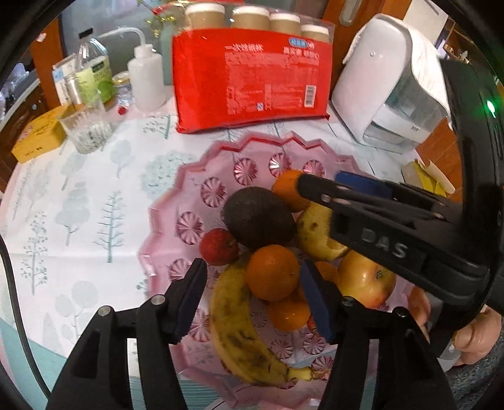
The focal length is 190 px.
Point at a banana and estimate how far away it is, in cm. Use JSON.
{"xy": [240, 348], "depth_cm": 10.9}
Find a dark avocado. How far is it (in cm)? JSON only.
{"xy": [258, 218], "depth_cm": 16.3}
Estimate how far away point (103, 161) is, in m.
0.228
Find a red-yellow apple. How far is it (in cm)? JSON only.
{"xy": [361, 279], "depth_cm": 14.1}
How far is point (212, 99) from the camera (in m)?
0.228
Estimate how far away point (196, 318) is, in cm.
13.2
